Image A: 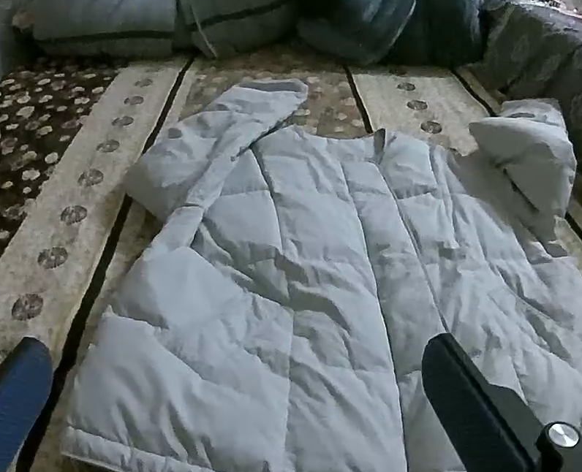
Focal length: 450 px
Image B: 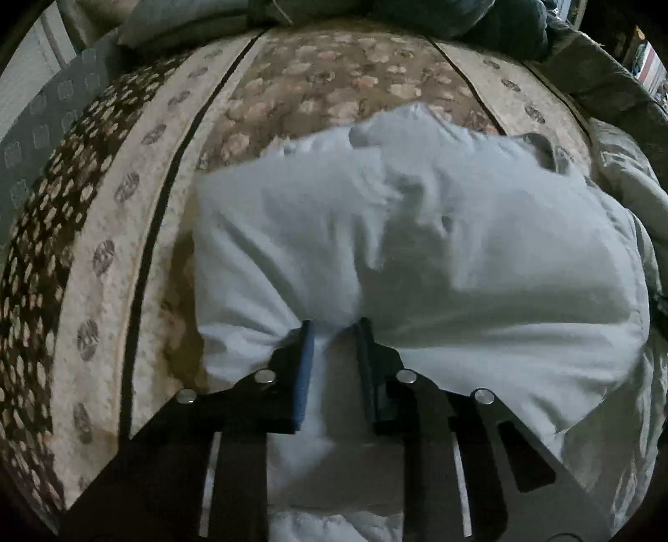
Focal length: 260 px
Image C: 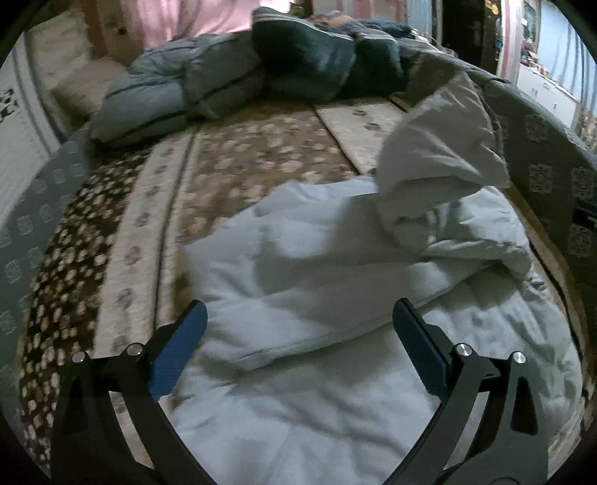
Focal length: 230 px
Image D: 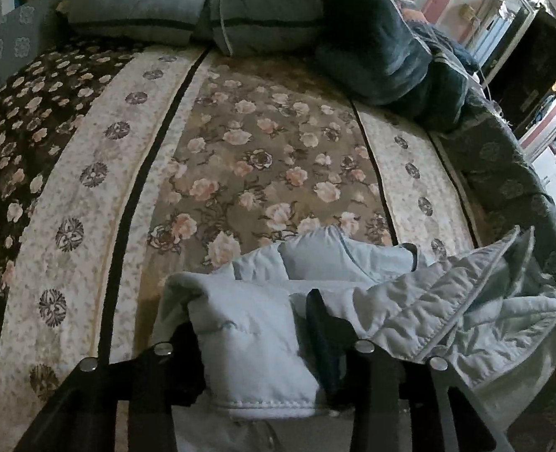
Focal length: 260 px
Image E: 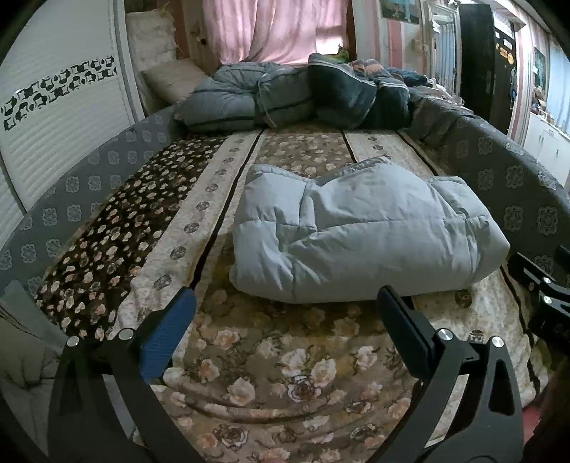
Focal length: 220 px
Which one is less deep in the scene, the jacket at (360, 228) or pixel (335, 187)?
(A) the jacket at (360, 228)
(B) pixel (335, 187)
A

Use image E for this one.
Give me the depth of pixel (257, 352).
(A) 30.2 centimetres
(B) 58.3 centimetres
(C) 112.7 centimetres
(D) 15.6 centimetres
A

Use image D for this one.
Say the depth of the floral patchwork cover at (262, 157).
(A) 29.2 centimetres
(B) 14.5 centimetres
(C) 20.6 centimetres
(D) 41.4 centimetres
D

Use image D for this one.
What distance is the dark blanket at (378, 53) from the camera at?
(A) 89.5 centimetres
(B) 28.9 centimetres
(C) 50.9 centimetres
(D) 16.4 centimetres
C

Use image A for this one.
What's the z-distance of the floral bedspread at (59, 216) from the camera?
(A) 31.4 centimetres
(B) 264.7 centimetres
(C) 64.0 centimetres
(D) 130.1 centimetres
C

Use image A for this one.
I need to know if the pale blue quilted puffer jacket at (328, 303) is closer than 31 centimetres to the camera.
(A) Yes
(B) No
B

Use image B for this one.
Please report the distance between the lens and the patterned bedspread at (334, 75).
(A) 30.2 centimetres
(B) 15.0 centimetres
A

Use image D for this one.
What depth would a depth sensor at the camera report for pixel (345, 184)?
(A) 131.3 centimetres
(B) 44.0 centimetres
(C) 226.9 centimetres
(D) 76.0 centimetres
B

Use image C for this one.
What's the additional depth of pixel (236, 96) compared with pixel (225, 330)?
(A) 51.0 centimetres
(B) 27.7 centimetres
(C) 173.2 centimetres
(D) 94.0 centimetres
A

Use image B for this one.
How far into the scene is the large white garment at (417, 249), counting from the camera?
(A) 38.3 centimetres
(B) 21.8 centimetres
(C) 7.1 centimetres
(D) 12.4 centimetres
D

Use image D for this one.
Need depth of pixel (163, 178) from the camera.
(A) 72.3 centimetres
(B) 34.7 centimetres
B

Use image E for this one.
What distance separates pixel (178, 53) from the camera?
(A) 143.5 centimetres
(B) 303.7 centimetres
A

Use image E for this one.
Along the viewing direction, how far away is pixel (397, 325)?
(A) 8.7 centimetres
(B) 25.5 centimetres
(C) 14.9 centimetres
A

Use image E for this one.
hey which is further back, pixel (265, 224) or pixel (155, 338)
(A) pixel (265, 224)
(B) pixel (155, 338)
A

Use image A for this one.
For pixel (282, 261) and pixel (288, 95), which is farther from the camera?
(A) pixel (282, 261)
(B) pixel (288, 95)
B

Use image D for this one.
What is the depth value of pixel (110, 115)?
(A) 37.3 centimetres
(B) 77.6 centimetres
A

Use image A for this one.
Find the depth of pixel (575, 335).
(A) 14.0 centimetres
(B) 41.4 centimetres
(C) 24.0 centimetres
B

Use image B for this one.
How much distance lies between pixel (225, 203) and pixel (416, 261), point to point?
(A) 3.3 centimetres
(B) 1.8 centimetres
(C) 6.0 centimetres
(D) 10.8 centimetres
D

